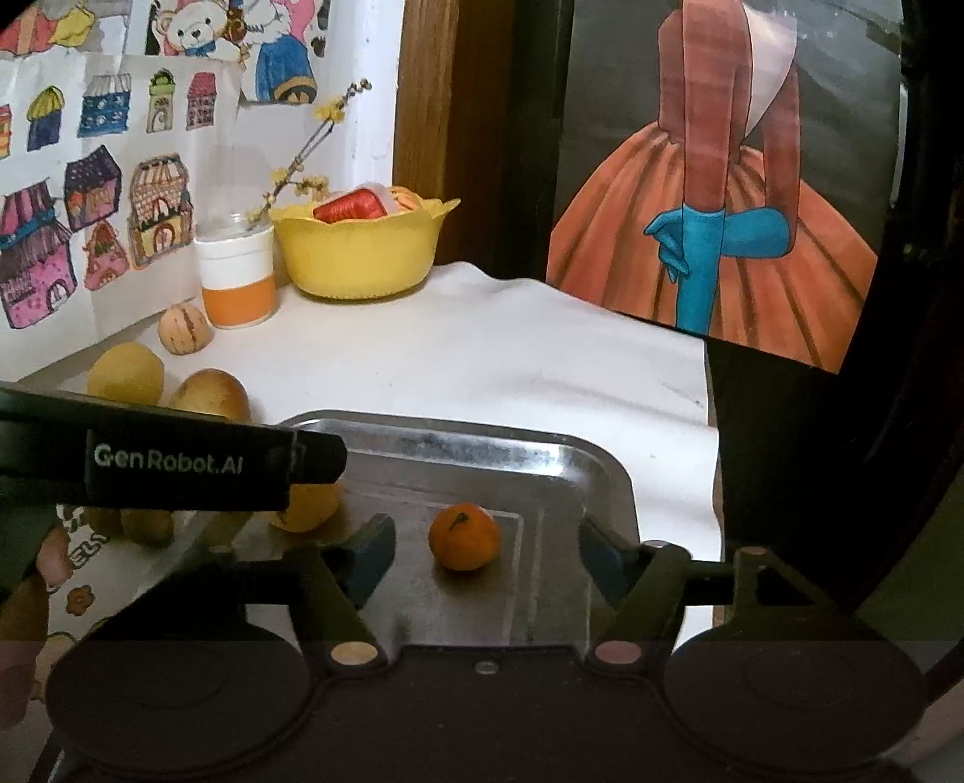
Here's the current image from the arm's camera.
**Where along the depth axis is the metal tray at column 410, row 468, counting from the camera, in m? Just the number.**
0.238

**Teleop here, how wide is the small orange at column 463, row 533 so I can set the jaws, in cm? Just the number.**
2.9

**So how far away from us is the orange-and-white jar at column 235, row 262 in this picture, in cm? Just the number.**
35.0

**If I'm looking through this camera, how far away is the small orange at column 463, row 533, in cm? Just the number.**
17.5

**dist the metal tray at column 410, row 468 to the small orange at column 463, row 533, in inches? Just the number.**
2.9

